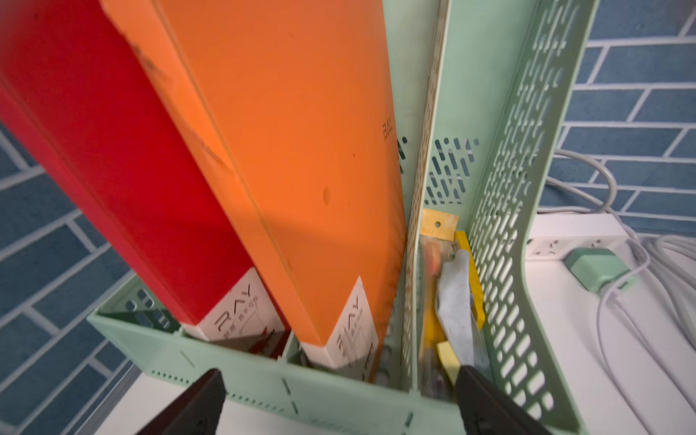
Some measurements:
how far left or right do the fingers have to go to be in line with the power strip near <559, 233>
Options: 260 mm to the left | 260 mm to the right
260 mm to the right
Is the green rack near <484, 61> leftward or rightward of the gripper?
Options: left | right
right
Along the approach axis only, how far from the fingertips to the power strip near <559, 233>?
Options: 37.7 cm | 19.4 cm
19.4 cm
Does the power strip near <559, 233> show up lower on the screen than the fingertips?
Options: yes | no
no
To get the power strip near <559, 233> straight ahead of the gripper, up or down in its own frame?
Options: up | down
down
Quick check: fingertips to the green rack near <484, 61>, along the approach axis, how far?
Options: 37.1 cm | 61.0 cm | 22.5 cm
22.5 cm
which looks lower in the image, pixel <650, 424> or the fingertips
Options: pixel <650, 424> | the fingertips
pixel <650, 424>
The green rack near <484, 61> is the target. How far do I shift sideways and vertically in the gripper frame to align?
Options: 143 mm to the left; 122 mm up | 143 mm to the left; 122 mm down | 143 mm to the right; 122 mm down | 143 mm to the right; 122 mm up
143 mm to the right; 122 mm up
